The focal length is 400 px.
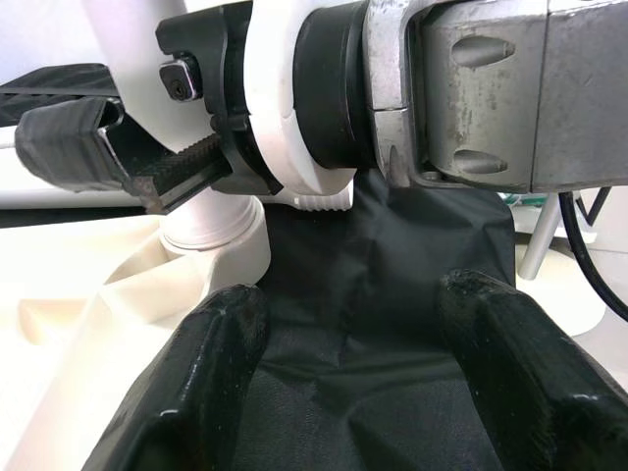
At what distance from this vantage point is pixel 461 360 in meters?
0.09

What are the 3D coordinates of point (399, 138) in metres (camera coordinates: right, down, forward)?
(0.019, -0.022, 0.092)

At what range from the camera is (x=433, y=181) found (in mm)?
99

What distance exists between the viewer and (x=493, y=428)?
72 millimetres

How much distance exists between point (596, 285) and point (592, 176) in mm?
157

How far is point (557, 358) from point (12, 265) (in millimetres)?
244

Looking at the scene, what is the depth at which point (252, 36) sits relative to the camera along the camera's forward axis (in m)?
0.09

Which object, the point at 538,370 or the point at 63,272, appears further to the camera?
the point at 63,272

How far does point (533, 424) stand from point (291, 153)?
2.88 inches

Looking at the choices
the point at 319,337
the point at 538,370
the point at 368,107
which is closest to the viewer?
the point at 538,370

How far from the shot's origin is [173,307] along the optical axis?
193 millimetres

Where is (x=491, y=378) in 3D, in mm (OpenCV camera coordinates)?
(31, 26, 72)

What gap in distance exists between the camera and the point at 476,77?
78mm

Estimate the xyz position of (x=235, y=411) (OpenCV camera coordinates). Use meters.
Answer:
(-0.016, 0.033, 0.074)

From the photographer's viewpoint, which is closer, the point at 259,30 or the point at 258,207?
the point at 259,30

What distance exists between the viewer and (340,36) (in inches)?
3.48

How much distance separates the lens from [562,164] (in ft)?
0.26

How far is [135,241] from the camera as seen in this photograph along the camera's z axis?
0.21 metres

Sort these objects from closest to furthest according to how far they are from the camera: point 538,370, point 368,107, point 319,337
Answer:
1. point 538,370
2. point 368,107
3. point 319,337

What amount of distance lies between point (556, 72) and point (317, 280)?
0.16m
